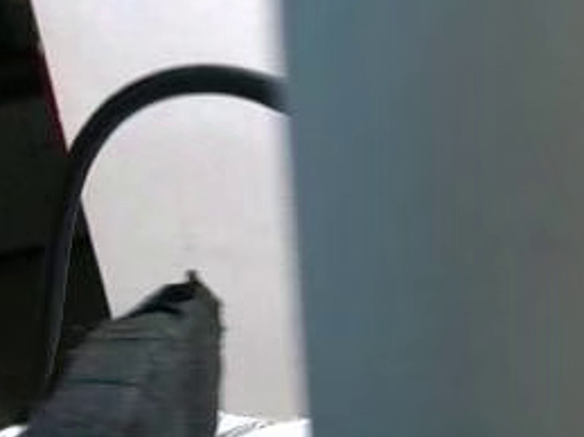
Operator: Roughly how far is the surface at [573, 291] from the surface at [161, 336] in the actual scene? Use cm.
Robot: About 4.7cm
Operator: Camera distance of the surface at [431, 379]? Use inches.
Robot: About 2.1in
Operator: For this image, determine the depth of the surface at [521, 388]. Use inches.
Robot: About 2.1in
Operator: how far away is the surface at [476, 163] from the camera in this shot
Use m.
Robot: About 0.051m
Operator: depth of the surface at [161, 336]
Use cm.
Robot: About 8.8cm
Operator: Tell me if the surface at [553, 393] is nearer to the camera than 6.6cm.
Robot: Yes
